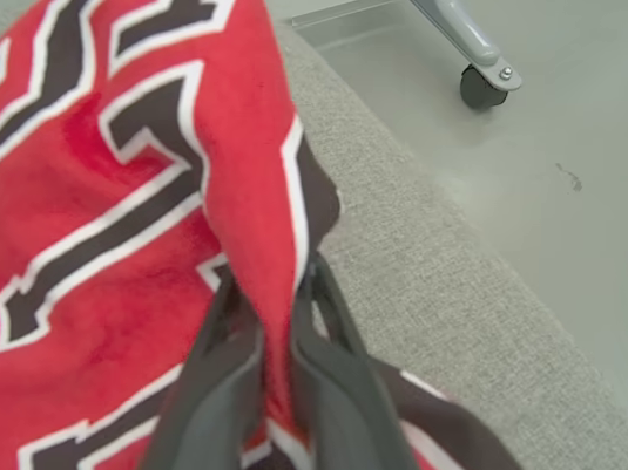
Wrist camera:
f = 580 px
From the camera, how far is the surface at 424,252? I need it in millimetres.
219 millimetres
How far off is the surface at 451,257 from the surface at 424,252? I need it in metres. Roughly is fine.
0.01 metres
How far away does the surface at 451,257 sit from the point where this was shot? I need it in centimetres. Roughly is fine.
22 centimetres
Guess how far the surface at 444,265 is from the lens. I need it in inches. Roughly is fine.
9 inches
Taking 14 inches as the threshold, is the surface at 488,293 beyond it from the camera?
no
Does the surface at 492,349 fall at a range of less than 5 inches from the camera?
no
